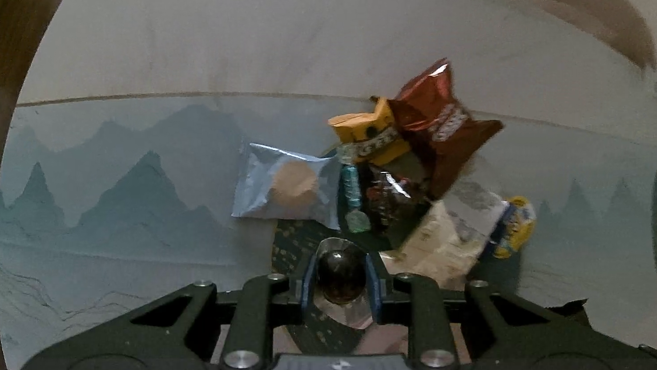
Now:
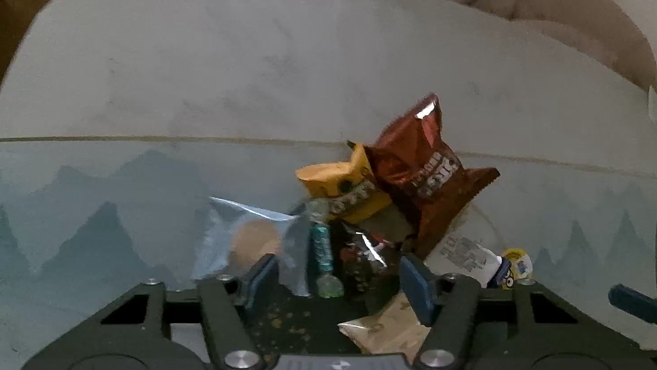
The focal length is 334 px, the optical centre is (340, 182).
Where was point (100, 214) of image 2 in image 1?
[143, 163]
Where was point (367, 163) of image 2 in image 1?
[389, 113]
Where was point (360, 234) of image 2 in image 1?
[384, 173]
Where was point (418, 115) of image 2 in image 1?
[432, 74]
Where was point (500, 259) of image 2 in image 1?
[506, 203]
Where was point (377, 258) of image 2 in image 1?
[401, 191]
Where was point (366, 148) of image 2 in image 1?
[388, 100]
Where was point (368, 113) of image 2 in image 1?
[388, 73]
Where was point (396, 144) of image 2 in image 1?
[414, 98]
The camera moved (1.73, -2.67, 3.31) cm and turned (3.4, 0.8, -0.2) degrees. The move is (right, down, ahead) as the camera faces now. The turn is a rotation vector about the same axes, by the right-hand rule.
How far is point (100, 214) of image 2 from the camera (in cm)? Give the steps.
Match in image 1: (143, 163)
Lens distortion: too large to triangulate
Depth ≈ 20.7 cm
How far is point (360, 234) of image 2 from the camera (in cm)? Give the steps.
Match in image 1: (384, 173)
Lens distortion: small
Without the rotation = (384, 173) rotated by (-3.4, -0.8, 0.2) degrees = (379, 193)
Parallax in y = 193 - 234 = -41 px
Pixels from centre = 193 - 182 = 11 px
Depth = (focal length · move down - pixels from centre · move ahead) / parallax = (334 · (-2.67) - 11 · 3.31) / (-41) = (-891.78 - 36.41) / (-41) = -928.19 / (-41) = 22.6 cm
